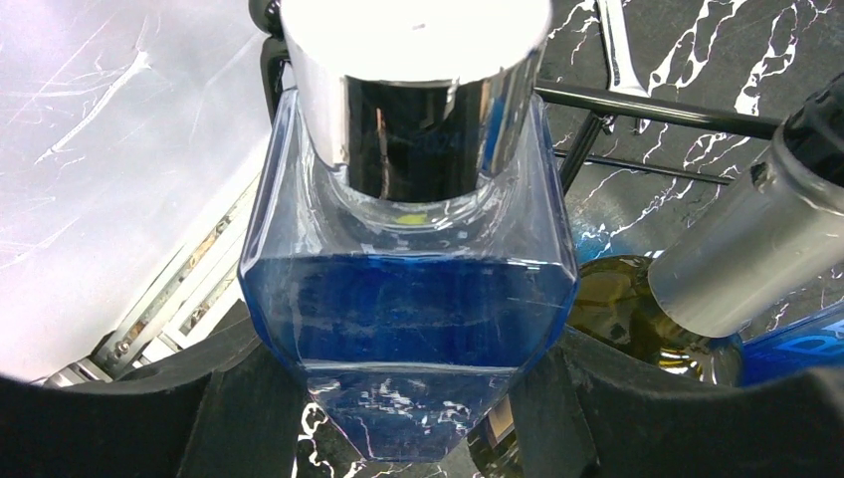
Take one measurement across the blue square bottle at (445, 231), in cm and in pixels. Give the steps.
True span ≈ 5.6 cm
Endpoints: (247, 231), (568, 231)
Span in the image = 568 − 247 = 321 px
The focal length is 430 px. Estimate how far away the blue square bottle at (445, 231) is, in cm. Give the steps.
Depth = focal length × true span / span in the image = 430 × 5.6 / 321 = 7.5 cm
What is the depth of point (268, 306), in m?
0.075
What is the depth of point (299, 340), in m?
0.078
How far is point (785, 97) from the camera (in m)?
0.278
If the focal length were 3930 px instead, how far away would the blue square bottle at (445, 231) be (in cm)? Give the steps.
Depth = focal length × true span / span in the image = 3930 × 5.6 / 321 = 68.6 cm
